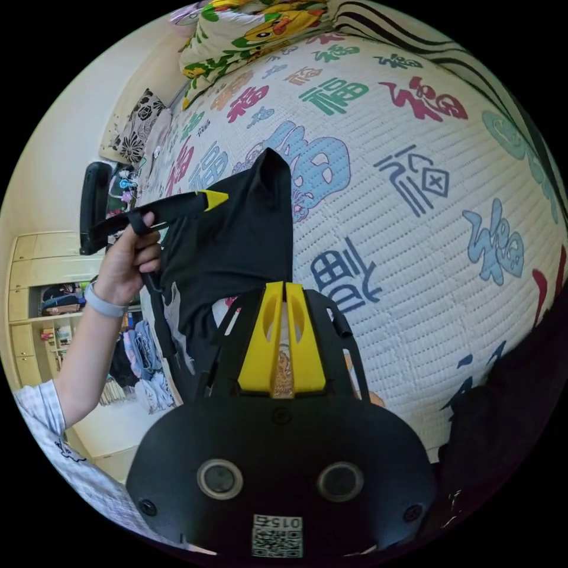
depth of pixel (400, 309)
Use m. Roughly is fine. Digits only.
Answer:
0.12
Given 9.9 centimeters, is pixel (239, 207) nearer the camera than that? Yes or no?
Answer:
no
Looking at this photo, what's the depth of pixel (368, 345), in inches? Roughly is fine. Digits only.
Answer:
5
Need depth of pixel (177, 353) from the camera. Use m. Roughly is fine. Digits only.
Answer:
0.40
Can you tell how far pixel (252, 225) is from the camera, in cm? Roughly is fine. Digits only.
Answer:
19
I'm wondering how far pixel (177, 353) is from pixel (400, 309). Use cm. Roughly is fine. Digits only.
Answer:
52
